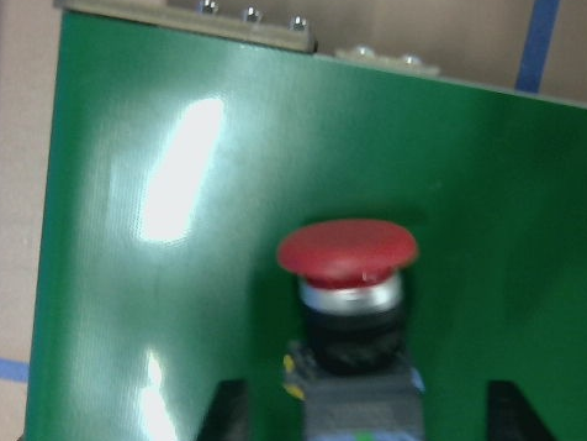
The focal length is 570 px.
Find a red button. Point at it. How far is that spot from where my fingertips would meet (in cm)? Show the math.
Where the fingertips would meet: at (374, 406), depth: about 16.0 cm
Red button: at (345, 255), depth: about 16.6 cm
Forward = object depth - fingertip depth = 16.6 - 16.0 = 0.6 cm
Right of the fingertips: about -0.8 cm
Down from the fingertips: about -4.2 cm
Distance = sqrt(forward^2 + right^2 + down^2) = sqrt(0.6^2 + (-0.8)^2 + (-4.2)^2) = 4.3 cm
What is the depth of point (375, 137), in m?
0.176
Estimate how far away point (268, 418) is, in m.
0.191
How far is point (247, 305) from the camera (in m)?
0.186
